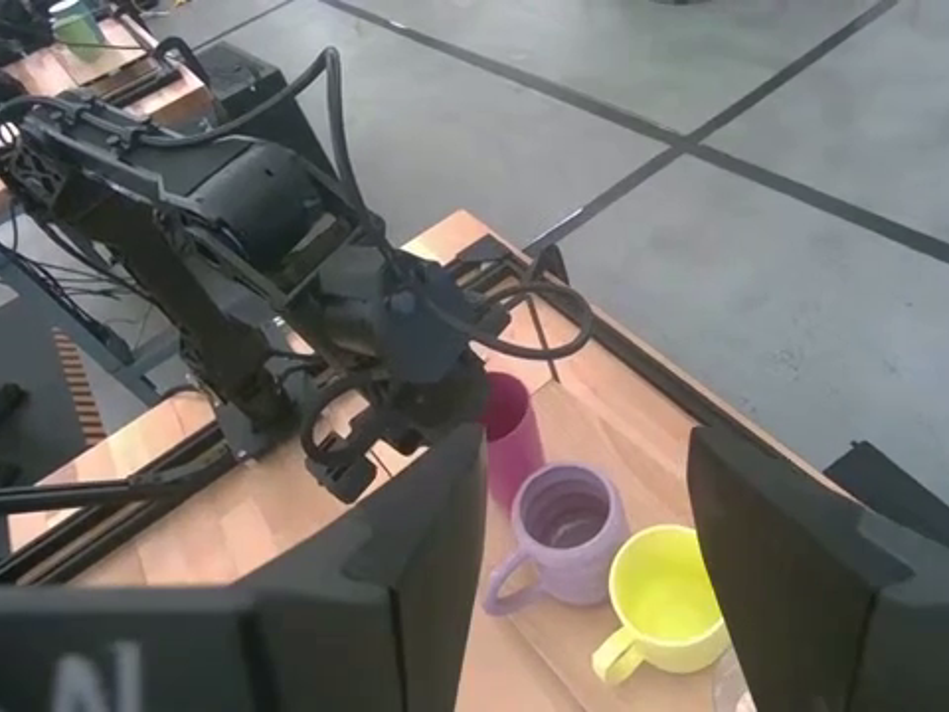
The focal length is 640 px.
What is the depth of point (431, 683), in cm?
7.3
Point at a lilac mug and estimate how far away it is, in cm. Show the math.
Location: (570, 527)
Endpoints: (514, 533), (610, 564)
Size in pixels = sqrt((610 - 514)**2 + (564 - 533)**2) = 101 px
True size ~ 7.8 cm
Distance from the camera = focal length * true size / size in pixels = 640 * 7.8 / 101 = 49.4 cm
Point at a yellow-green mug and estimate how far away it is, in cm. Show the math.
Location: (671, 633)
Endpoints: (642, 530), (663, 669)
Size in pixels = sqrt((663 - 642)**2 + (669 - 530)**2) = 141 px
True size ~ 10.5 cm
Distance from the camera = focal length * true size / size in pixels = 640 * 10.5 / 141 = 47.7 cm
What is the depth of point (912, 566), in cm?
6.1
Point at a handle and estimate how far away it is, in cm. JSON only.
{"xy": [613, 661], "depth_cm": 46.8}
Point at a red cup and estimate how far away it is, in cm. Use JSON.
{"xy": [513, 444], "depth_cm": 53.5}
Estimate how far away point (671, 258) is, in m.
2.204
